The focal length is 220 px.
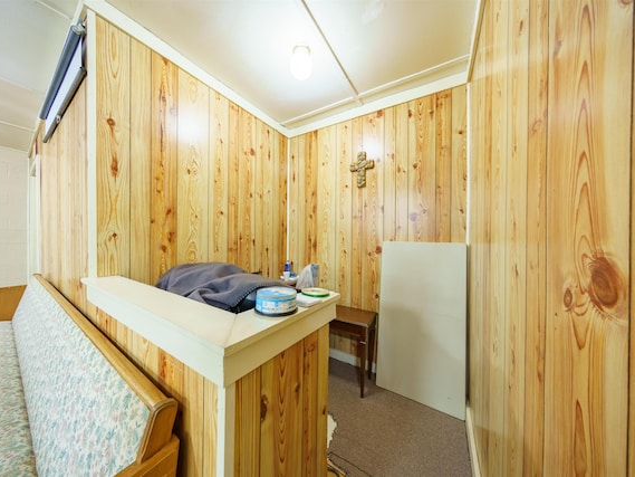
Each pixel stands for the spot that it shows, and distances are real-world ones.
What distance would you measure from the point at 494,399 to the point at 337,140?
211cm

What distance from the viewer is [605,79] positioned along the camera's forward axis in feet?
1.13

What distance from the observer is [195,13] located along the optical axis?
1.20 metres

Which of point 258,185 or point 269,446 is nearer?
point 269,446

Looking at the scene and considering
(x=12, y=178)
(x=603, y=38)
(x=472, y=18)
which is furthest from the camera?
(x=12, y=178)

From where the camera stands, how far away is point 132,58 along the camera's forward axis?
4.06 ft

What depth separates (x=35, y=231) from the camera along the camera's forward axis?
255 centimetres

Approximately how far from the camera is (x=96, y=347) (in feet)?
2.65

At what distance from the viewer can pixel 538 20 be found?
0.53 metres

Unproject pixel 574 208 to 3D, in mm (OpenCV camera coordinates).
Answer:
(462, -54, 408)

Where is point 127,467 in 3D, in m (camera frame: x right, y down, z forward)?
(-0.45, 0.54, 0.51)

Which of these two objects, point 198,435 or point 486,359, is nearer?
point 198,435

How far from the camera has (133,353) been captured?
0.79 meters

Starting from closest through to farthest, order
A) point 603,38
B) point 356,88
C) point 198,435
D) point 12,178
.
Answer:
point 603,38
point 198,435
point 356,88
point 12,178

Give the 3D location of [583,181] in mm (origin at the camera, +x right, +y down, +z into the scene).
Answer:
(455, -97, 388)

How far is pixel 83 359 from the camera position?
2.64ft

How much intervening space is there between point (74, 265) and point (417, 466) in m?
2.31

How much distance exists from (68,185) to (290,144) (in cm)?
184

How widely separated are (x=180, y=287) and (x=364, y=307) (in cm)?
151

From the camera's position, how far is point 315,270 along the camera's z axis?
3.51ft

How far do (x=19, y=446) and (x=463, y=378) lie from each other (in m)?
2.25

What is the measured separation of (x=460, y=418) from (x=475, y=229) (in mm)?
1254

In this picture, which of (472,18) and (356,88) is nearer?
(472,18)
